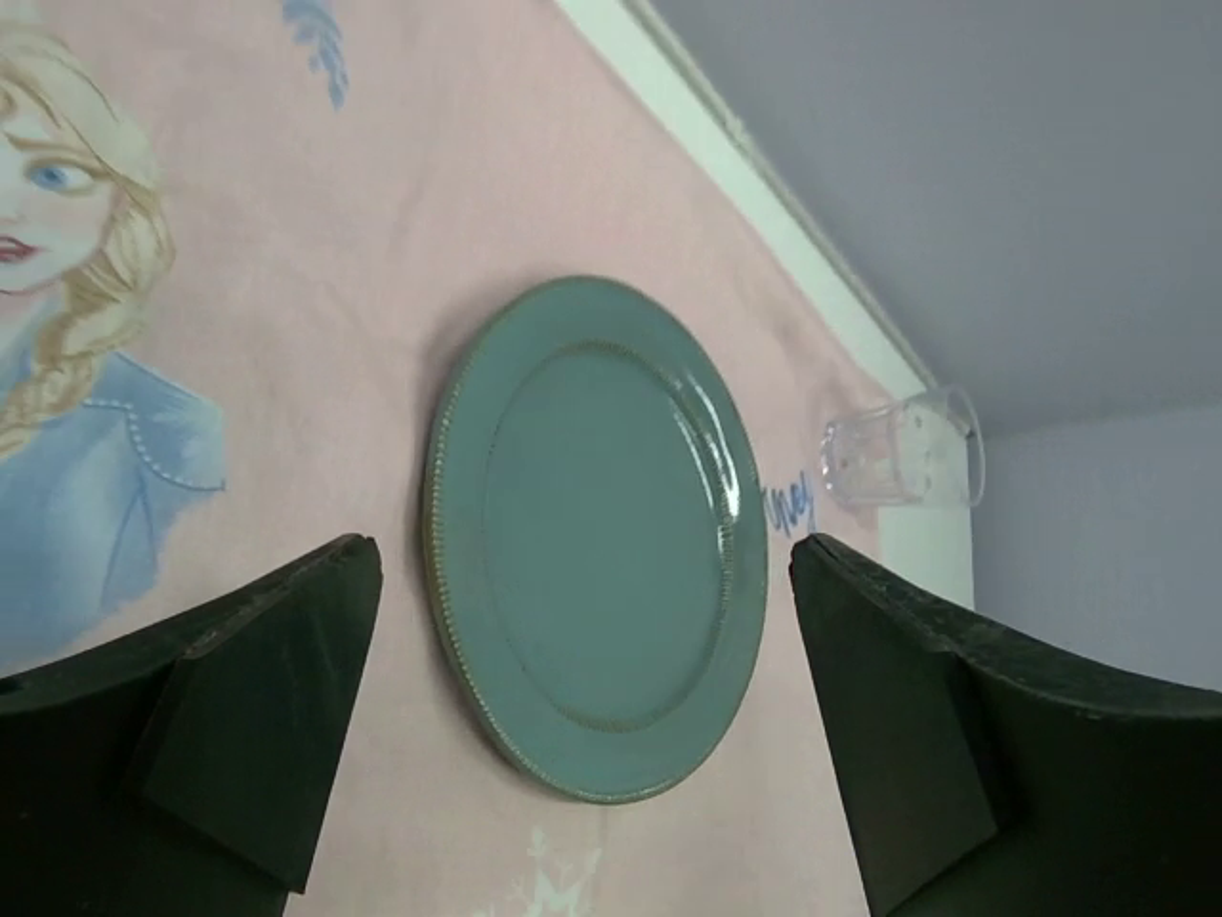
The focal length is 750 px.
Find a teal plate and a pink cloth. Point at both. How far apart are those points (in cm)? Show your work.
Teal plate: pixel (596, 539), depth ~ 31.5 cm
Pink cloth: pixel (485, 163), depth ~ 30.3 cm
Offset in the image plane ~ 16.0 cm
Depth offset = 31.5 - 30.3 = 1.2 cm
Distance = sqrt(offset in the image plane**2 + depth offset**2) = sqrt(16.0**2 + 1.2**2) = 16.0 cm
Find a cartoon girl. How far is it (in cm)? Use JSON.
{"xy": [107, 449], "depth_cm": 18.6}
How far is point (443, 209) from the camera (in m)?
0.282
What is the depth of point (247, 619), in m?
0.099
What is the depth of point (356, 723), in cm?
22.6
